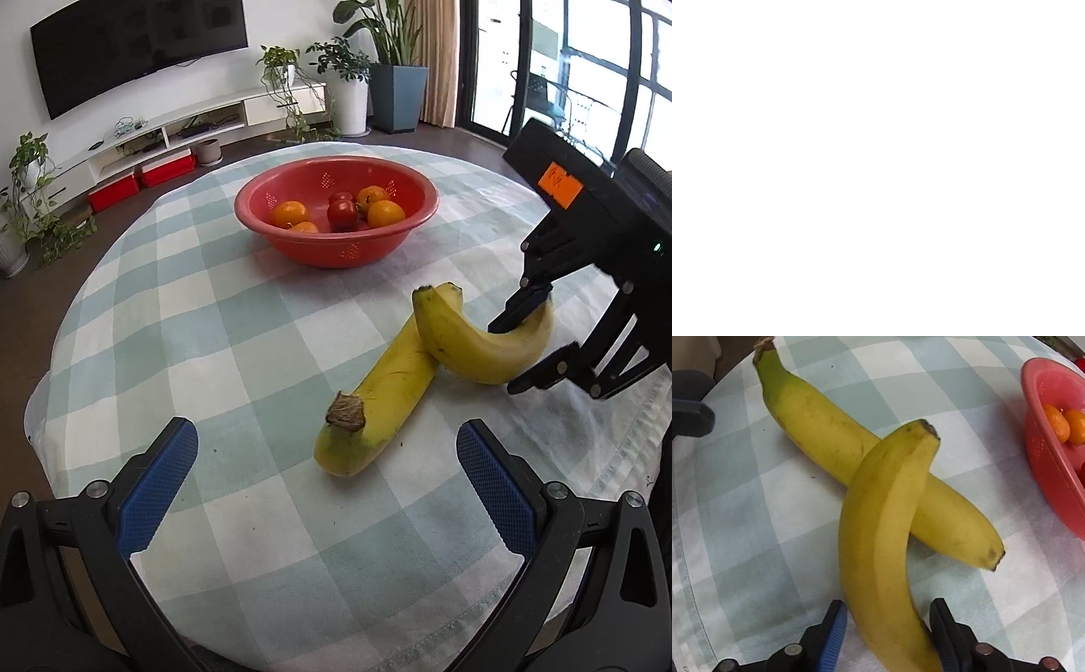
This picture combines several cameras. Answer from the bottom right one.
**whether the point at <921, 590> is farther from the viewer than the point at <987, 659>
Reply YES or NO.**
YES

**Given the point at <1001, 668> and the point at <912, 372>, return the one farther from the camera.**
the point at <912, 372>

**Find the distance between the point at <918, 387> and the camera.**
roughly 17.6 centimeters

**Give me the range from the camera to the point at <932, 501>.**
roughly 10.3 centimeters

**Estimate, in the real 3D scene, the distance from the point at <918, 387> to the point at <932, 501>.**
roughly 12.1 centimeters

